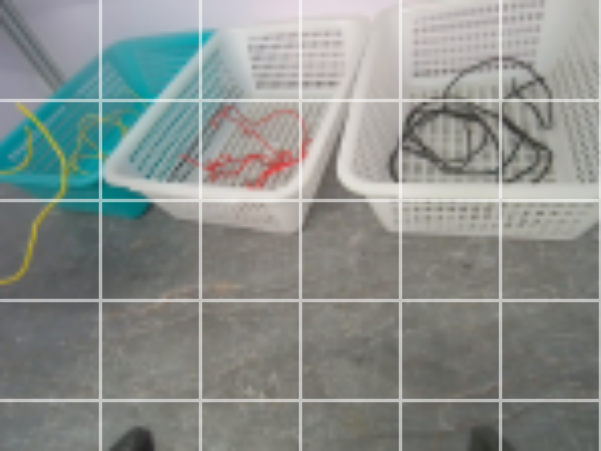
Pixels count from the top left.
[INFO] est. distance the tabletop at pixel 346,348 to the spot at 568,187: 22.1 centimetres
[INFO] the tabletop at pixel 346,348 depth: 35.0 centimetres
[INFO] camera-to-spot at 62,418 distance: 38.1 centimetres
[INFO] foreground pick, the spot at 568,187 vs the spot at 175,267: the spot at 568,187
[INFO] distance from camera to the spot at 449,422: 29.1 centimetres
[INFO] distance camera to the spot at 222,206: 42.3 centimetres
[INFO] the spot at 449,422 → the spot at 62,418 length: 37.8 centimetres
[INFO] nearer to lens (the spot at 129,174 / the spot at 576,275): the spot at 576,275
